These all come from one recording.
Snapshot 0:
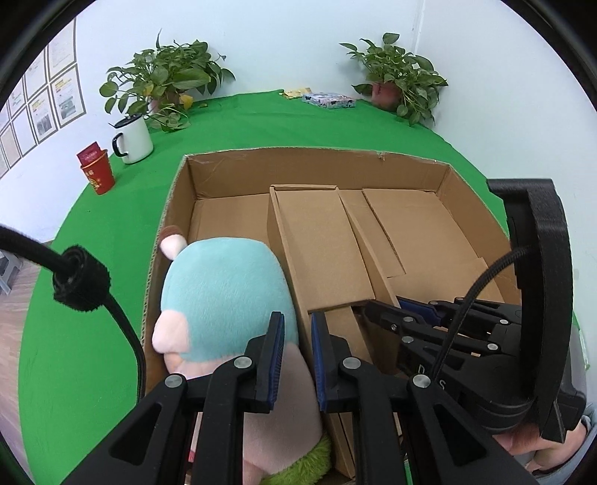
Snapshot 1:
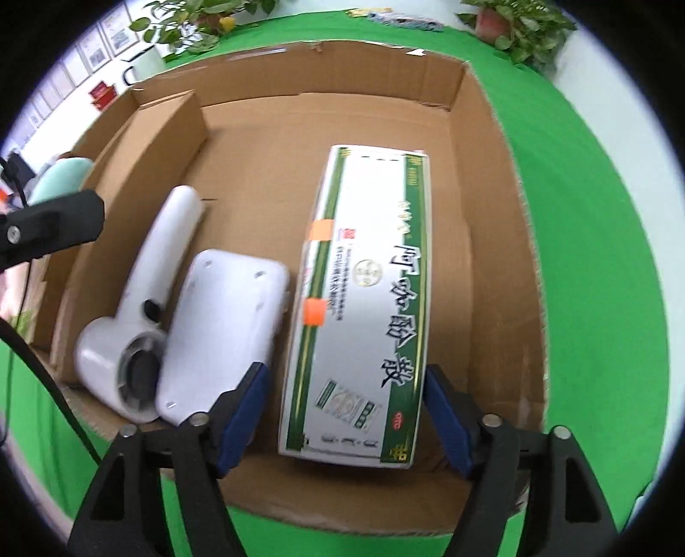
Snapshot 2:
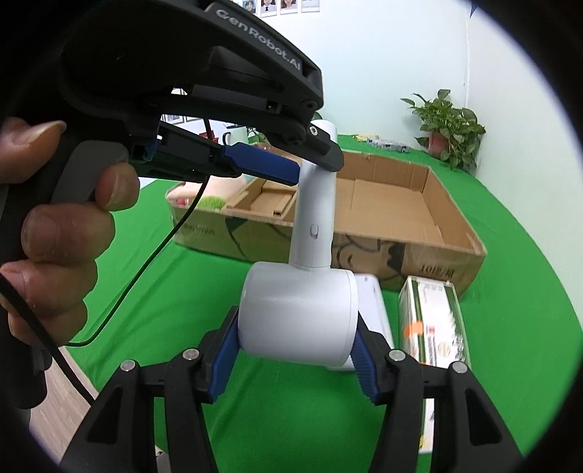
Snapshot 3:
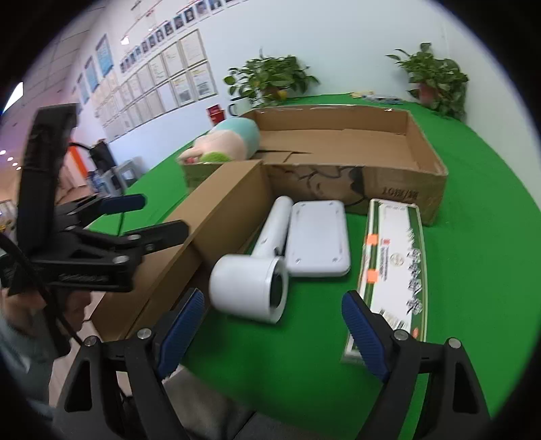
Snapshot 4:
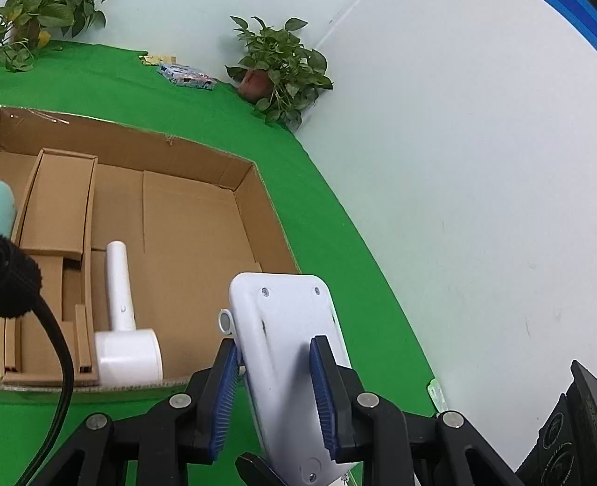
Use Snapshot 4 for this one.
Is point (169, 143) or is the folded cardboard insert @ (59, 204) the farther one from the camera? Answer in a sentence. Of the two, point (169, 143) and the folded cardboard insert @ (59, 204), the farther is point (169, 143).
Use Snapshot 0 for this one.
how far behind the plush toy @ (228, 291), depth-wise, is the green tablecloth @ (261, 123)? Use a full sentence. The depth of the green tablecloth @ (261, 123) minus the depth of the plush toy @ (228, 291) comes out to 0.419 meters.
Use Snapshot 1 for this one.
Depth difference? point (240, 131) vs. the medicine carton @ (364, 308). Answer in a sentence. Relative to the medicine carton @ (364, 308), point (240, 131) is further back by 0.097 meters.
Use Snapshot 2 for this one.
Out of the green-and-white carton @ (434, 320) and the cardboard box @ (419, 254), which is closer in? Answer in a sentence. Weighing the green-and-white carton @ (434, 320) against the cardboard box @ (419, 254) for camera distance, the nearer is the green-and-white carton.
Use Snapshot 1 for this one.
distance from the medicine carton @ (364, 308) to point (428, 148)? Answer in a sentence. distance from the medicine carton @ (364, 308) to point (428, 148) is roughly 0.166 meters
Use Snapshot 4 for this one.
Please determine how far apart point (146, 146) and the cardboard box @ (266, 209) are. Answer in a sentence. The segment joining point (146, 146) and the cardboard box @ (266, 209) has a length of 0.208 meters.
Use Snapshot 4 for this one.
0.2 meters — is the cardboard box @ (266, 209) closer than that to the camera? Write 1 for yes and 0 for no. 0
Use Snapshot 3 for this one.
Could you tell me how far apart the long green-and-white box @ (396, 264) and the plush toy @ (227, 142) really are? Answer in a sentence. Measured point to point, the long green-and-white box @ (396, 264) and the plush toy @ (227, 142) are 0.313 meters apart.
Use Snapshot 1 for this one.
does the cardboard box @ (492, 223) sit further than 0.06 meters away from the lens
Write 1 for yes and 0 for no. 1
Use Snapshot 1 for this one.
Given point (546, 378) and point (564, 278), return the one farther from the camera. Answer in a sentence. Of point (546, 378) and point (564, 278), the one with the larger depth is point (564, 278).
